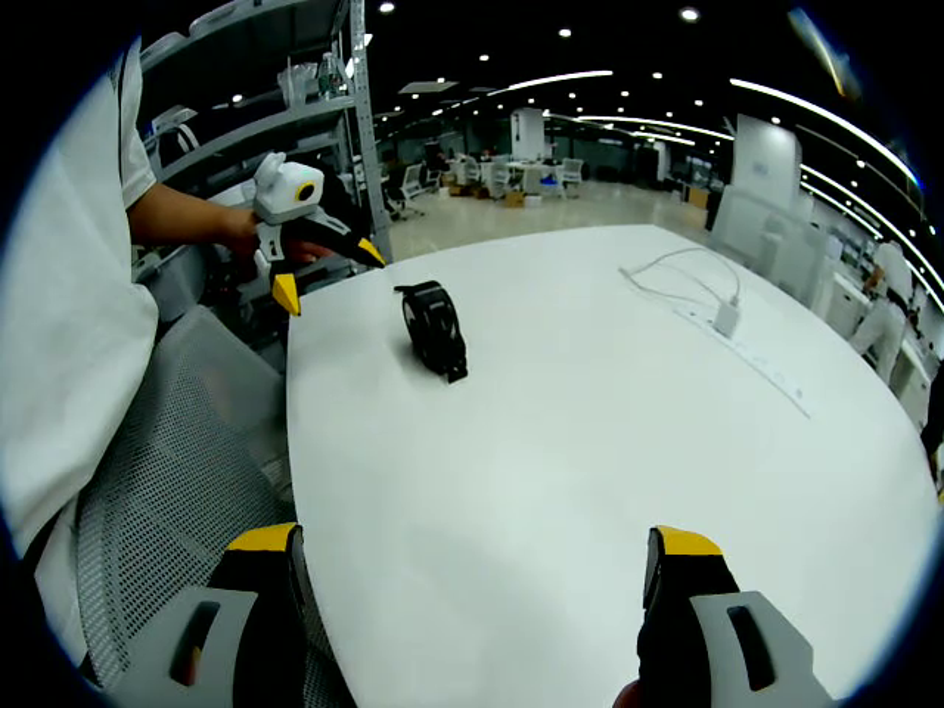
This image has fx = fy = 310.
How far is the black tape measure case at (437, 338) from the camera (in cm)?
34.7
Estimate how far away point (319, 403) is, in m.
0.33
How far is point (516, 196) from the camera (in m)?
3.72
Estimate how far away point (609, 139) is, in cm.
404.5
